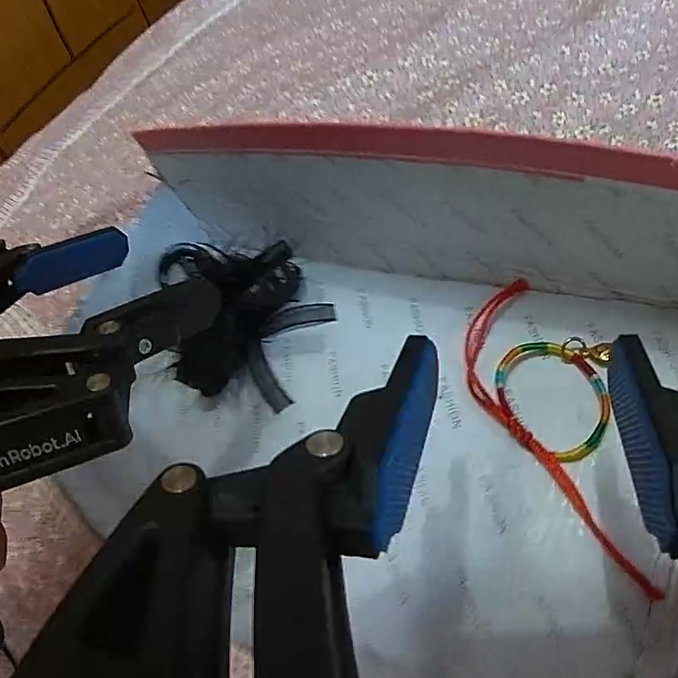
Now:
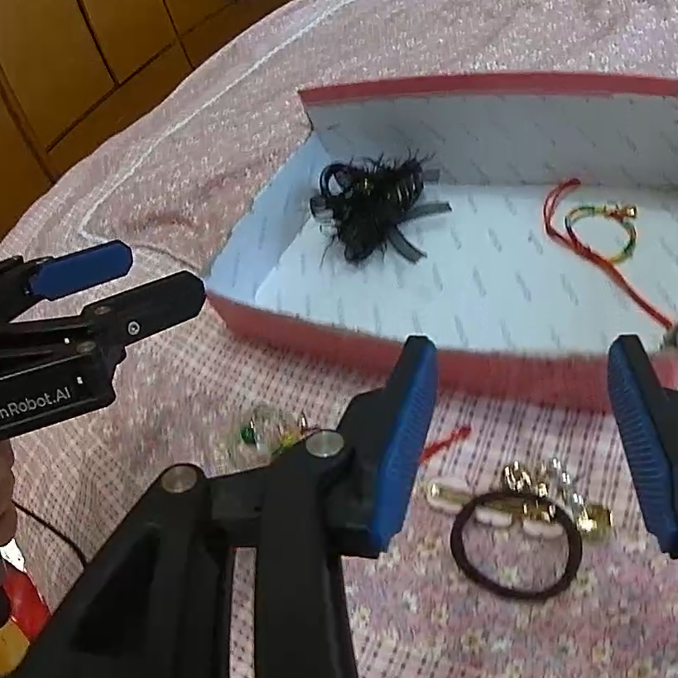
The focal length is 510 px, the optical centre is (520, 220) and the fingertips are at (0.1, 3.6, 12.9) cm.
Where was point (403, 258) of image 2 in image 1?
[264, 402]
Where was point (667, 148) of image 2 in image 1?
[674, 257]
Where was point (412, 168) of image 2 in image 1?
[278, 257]
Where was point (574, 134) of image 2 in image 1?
[519, 223]
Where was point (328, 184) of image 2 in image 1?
[168, 274]
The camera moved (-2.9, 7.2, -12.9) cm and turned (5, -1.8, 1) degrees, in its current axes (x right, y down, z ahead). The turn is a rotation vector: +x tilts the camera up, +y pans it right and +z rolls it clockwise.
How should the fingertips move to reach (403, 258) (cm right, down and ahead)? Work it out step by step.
Same point in image 1: (264, 402)
Lens distortion: too large to triangulate
Depth ≈ 31.5 cm
Right of the camera = (x − centre x) × depth ÷ focal length = (403 − 520) × 31.5 ÷ 510 = -7.2 cm
Down from the camera = (y − centre y) × depth ÷ focal length = (258 − 220) × 31.5 ÷ 510 = 2.3 cm
Offset = (right, down, depth) − fingertips = (-7.2, 2.3, 31.5) − (0.1, 3.6, 12.9) = (-7.3, -1.3, 18.6) cm
Would closing now pinch that exact spot? no
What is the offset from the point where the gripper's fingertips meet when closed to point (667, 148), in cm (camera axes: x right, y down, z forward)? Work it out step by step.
Same point in image 1: (674, 257)
Lens distortion: small
Corrected for the turn = (674, 257) rotated by (-5, 1.8, -1) degrees = (694, 300)
Shift in y = 300 − 148 = 152 px
Pixels from centre = 300 − 220 = 80 px
Depth = (focal length × move down − pixels from centre × move ahead) ÷ shift = (510 × 7.2 − 80 × (-12.9)) ÷ 152 = (3672 − (-1032)) ÷ 152 = 4704 ÷ 152 = 30.9 cm
Right of the camera ≈ 9.3 cm
Down from the camera ≈ -4.5 cm
Offset = (right, down, depth) − fingertips = (9.3, -4.5, 30.9) − (0.1, 3.6, 12.9) = (9.2, -8.1, 18.0) cm
Would closing now pinch that exact spot? no
